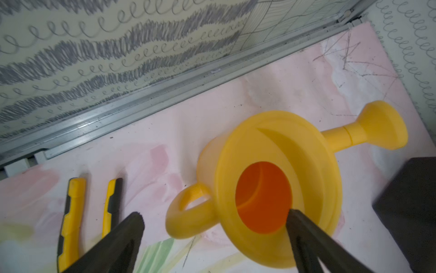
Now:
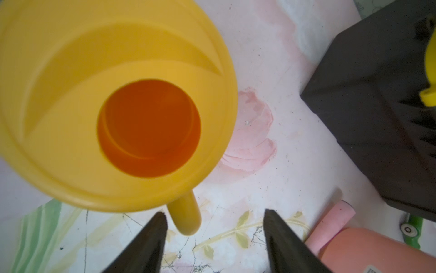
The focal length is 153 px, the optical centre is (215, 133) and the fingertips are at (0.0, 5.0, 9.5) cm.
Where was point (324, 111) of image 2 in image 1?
[399, 232]
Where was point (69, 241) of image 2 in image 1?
out of view
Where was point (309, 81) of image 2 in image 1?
[382, 194]
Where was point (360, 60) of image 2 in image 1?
out of view
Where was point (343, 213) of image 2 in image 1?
out of view
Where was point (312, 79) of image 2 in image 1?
[385, 195]
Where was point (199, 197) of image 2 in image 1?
out of view
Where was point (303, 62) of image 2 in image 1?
[377, 175]
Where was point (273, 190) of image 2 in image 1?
out of view
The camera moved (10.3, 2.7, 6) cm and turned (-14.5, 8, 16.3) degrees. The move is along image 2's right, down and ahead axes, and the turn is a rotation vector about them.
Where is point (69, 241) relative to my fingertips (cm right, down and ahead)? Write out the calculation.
Match in image 1: out of view, so can't triangulate
Estimated depth: about 15.3 cm
Right of the camera: about -14.6 cm
Down from the camera: about 10.2 cm
From the fingertips = (right, down, depth) - fingertips = (-14.6, 10.2, 15.3) - (0.0, 5.0, 9.5) = (-14.6, 5.2, 5.8) cm
Between the fingers? no
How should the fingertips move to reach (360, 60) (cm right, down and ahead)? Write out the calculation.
Match in image 1: out of view, so can't triangulate
Estimated depth: about 17.8 cm
Right of the camera: about 17.0 cm
Down from the camera: about -7.9 cm
From the fingertips = (right, down, depth) - fingertips = (17.0, -7.9, 17.8) - (0.0, 5.0, 9.5) = (17.0, -12.9, 8.3) cm
Between the fingers? no
